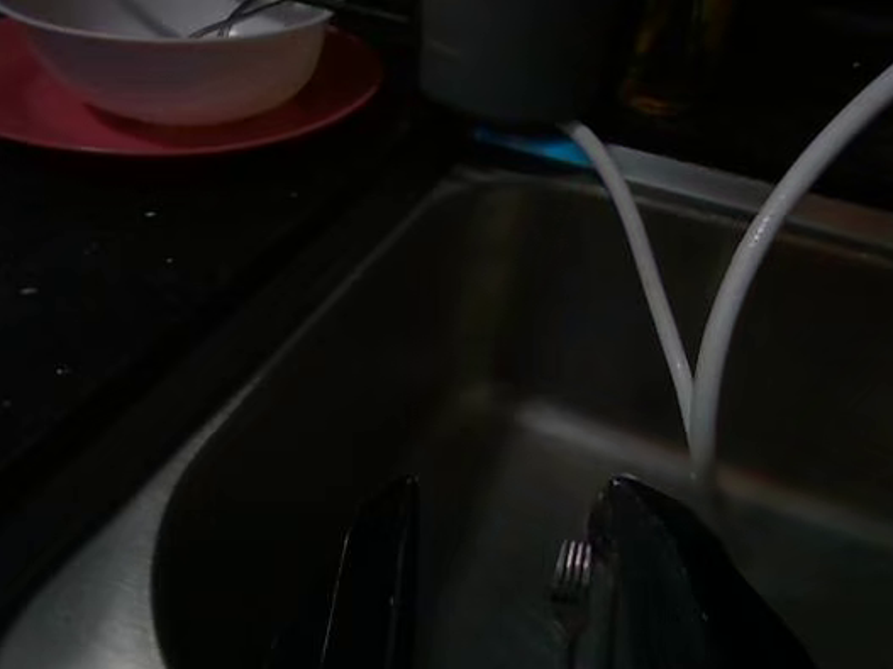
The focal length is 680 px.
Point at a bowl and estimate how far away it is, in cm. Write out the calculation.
Location: (124, 53)
Edges: (41, 61), (316, 61)
Apparent span = 316 - 41 = 275 px
Physical span ~ 12.0 cm
Distance = focal length * physical span / apparent span = 680 * 12.0 / 275 = 29.7 cm
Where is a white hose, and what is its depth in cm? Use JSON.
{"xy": [580, 132], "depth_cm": 39.8}
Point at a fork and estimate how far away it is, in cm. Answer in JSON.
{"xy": [565, 581], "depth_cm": 43.8}
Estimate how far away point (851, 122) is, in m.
0.264
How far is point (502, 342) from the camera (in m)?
0.463
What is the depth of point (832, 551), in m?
0.468
